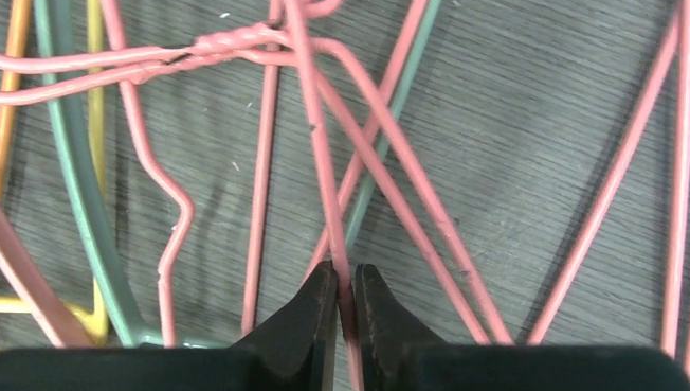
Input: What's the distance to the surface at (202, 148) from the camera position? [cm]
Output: 16.1cm.
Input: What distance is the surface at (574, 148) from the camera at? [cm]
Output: 14.9cm.
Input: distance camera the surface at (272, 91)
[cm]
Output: 15.3cm.
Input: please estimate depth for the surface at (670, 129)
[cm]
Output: 14.5cm.
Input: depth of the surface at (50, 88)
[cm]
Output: 13.9cm.
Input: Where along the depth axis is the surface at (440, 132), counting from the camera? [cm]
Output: 15.3cm.
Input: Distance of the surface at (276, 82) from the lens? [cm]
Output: 15.3cm.
